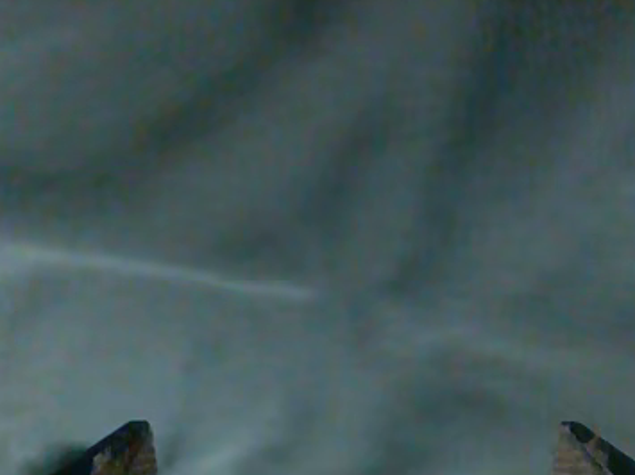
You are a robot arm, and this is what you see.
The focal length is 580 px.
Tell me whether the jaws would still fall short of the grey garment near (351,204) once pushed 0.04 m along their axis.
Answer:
Yes.
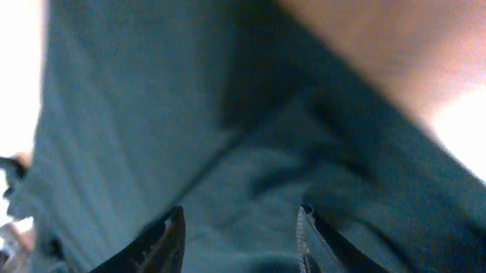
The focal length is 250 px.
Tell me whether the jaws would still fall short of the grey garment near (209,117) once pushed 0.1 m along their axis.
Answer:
No.
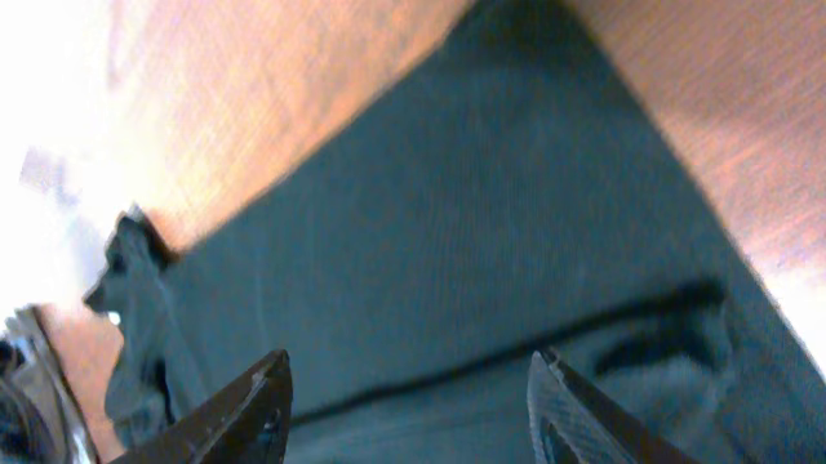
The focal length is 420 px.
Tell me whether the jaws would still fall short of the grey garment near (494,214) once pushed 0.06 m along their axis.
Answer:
Yes.
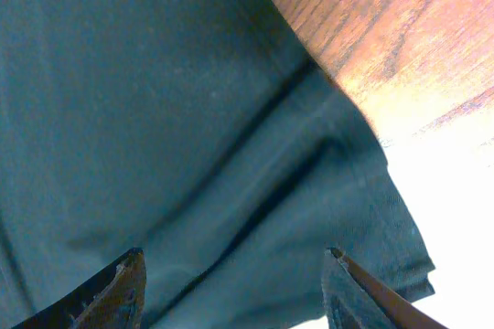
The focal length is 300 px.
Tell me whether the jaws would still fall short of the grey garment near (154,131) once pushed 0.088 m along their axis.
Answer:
Yes.
